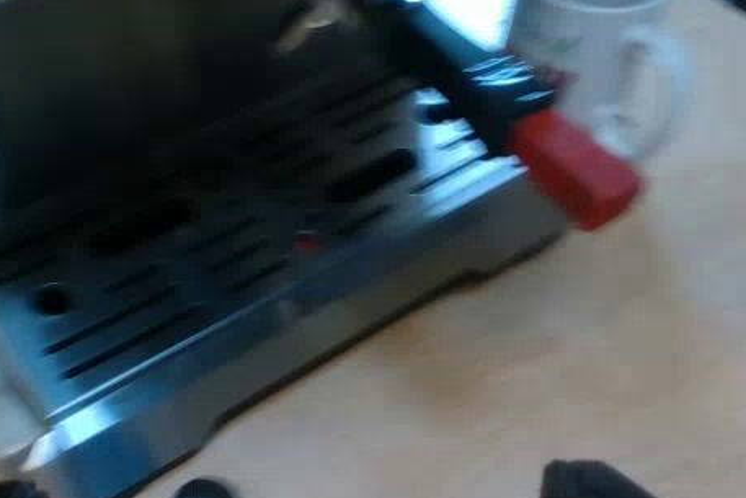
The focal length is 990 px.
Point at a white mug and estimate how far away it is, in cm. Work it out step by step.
Position in the image: (617, 10)
Edges: (514, 21), (686, 64)
Size in pixels = √((686 − 514)² + (64 − 21)²) = 177 px
True size ≈ 9.4 cm
Distance = focal length × true size ÷ size in pixels = 990 × 9.4 ÷ 177 = 52.6 cm
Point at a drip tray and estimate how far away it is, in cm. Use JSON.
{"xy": [95, 332], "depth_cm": 41.3}
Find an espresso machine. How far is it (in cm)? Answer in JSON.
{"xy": [139, 170], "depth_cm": 48.1}
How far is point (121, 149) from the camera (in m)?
0.476
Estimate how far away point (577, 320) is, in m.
0.499
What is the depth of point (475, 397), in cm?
46.5
